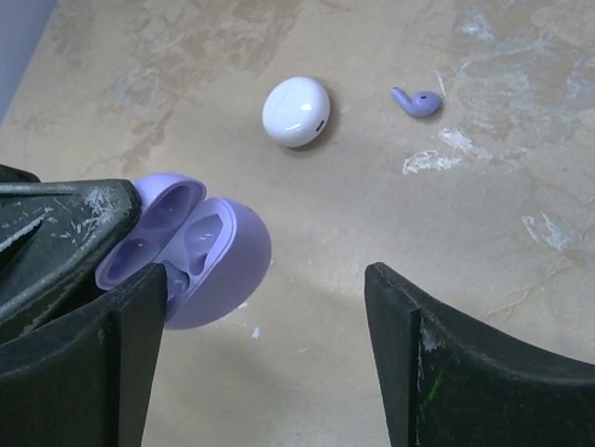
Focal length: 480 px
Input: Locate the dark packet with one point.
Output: I don't see a dark packet.
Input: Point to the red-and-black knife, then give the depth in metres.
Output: This photo doesn't show any red-and-black knife.
Input: How much distance separates the camera from the single lilac stemmed earbud?
Output: about 0.286 metres
